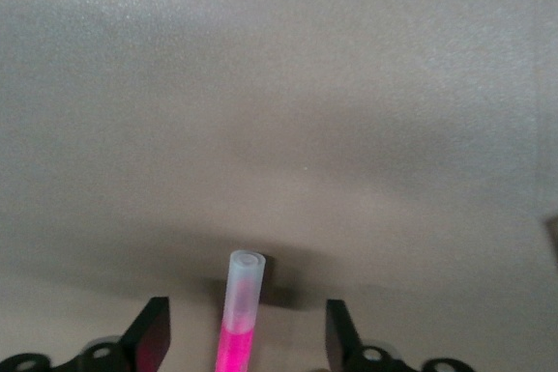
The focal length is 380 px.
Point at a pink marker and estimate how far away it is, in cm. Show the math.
Pixel: (247, 264)
Edges: (221, 332), (252, 336)
Size in pixels = √((252 - 221)² + (336 - 332)²) = 31 px
Real size ≈ 1.4 cm
Depth = focal length × real size / size in pixels = 380 × 1.4 / 31 = 17.2 cm
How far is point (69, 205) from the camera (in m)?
0.17
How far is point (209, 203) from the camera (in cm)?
16.1
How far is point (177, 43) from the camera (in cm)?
14.1
